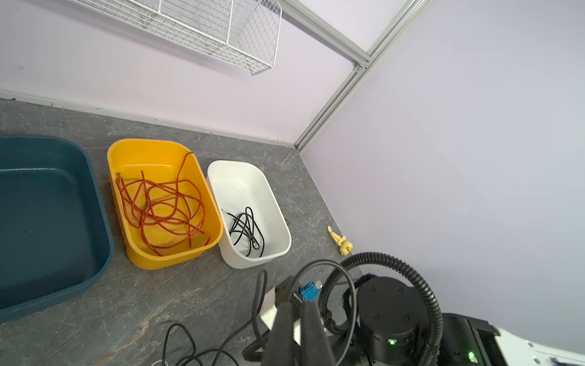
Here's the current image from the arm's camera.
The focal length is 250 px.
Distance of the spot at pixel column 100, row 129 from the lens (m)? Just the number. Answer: 0.532
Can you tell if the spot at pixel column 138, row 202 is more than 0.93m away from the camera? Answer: no
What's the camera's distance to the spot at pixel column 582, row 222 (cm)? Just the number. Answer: 51.0
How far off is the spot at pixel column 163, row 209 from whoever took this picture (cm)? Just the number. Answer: 50.8
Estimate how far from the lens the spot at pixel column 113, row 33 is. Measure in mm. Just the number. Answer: 487
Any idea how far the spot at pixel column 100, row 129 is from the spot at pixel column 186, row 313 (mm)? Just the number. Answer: 404
